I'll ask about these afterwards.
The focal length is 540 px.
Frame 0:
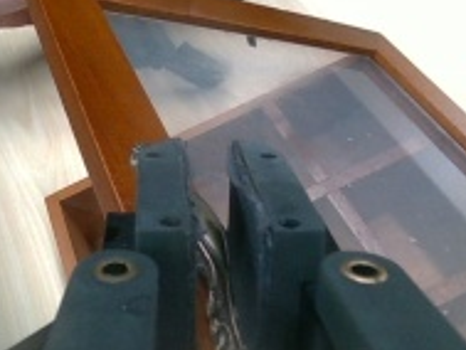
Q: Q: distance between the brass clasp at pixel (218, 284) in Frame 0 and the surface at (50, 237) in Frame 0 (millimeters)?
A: approx. 249 millimetres
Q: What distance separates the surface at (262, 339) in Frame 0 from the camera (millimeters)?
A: approx. 85 millimetres
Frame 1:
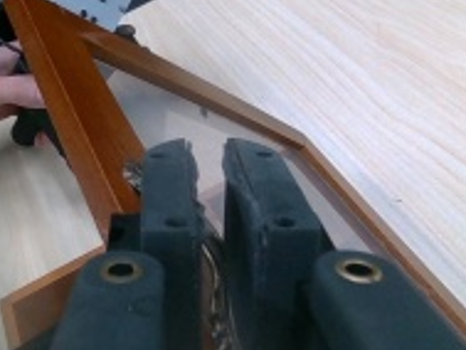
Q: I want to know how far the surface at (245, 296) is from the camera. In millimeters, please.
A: approx. 89 millimetres
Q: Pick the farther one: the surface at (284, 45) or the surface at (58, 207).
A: the surface at (284, 45)
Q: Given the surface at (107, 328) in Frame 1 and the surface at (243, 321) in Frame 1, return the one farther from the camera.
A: the surface at (243, 321) in Frame 1
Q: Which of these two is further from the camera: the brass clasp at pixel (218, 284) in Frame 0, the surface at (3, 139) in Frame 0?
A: the surface at (3, 139) in Frame 0
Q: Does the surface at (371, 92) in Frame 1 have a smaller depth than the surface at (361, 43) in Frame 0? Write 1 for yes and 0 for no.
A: 0
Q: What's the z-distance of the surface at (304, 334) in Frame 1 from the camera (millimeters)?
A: approx. 83 millimetres
